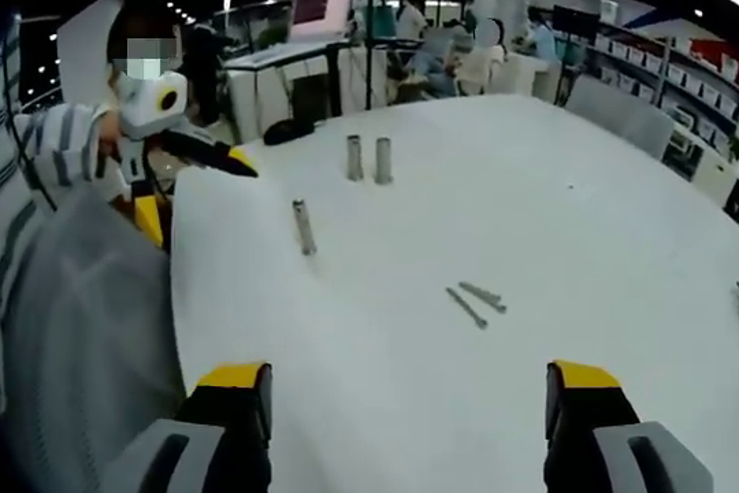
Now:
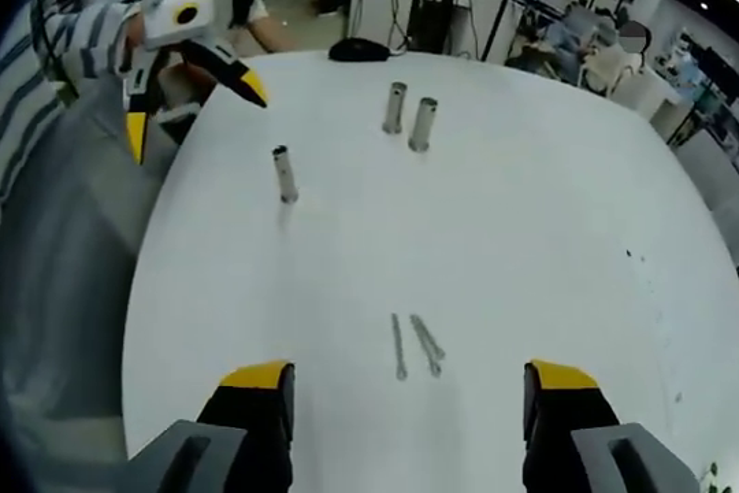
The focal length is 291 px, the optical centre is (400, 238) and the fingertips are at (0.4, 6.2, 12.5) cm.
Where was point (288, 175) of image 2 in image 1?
[308, 226]
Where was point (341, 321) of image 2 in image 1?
[413, 312]
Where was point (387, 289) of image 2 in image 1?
[431, 276]
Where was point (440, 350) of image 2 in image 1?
[496, 296]
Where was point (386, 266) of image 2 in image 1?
[419, 262]
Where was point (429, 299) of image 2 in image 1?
[466, 269]
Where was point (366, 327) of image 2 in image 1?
[435, 307]
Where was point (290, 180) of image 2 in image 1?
[309, 231]
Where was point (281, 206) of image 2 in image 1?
[305, 258]
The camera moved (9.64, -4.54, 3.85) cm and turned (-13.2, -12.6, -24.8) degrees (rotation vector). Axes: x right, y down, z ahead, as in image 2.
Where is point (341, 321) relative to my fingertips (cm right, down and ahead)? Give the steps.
Same point in image 1: (413, 312)
Lens distortion: small
With the camera's turn undone = (413, 312) rotated by (13.2, 12.6, 24.8) degrees = (457, 258)
Disparity in x = 457 − 341 = 116 px
Pixels from centre = 457 − 400 = 57 px
Depth = (focal length × move right − pixels from centre × move ahead) ÷ disparity = (291 × 9.64 − 57 × 3.85) ÷ 116 = (2805.24 − 219.45) ÷ 116 = 2585.79 ÷ 116 = 22.3 cm
Right of the camera ≈ -4.7 cm
Down from the camera ≈ 6.6 cm
From the fingertips = (right, down, depth) − fingertips = (-4.7, 6.6, 22.3) − (0.4, 6.2, 12.5) = (-5.1, 0.4, 9.8) cm
Between the fingers? no
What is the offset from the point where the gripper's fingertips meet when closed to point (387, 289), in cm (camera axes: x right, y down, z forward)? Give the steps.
Same point in image 1: (431, 276)
Lens distortion: small
With the camera's turn undone = (431, 276) rotated by (13.2, 12.6, 24.8) degrees = (491, 235)
Disparity in x = 491 − 387 = 104 px
Pixels from centre = 491 − 400 = 91 px
Depth = (focal length × move right − pixels from centre × move ahead) ÷ disparity = (291 × 9.64 − 91 × 3.85) ÷ 104 = (2805.24 − 350.35) ÷ 104 = 2454.89 ÷ 104 = 23.6 cm
Right of the camera = (x − centre x) × depth ÷ focal length = (387 − 400) × 23.6 ÷ 291 = -1.1 cm
Down from the camera = (y − centre y) × depth ÷ focal length = (289 − 238) × 23.6 ÷ 291 = 4.1 cm
From the fingertips = (right, down, depth) − fingertips = (-1.1, 4.1, 23.6) − (0.4, 6.2, 12.5) = (-1.5, -2.1, 11.1) cm
Between the fingers? no
